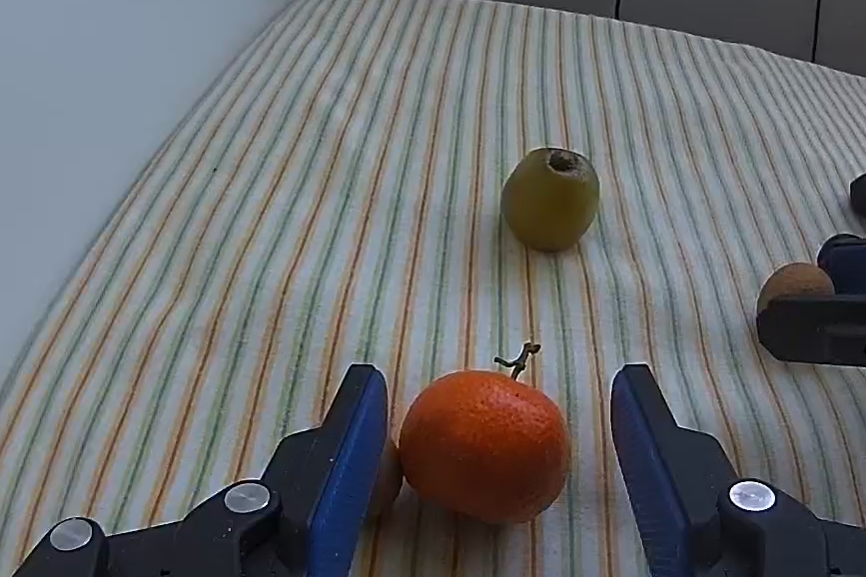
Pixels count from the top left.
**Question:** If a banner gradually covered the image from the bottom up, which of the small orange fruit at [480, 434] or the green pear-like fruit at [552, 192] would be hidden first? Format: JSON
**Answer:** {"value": "the small orange fruit"}

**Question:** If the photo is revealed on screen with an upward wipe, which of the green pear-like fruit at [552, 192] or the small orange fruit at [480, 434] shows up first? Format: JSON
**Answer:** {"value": "the small orange fruit"}

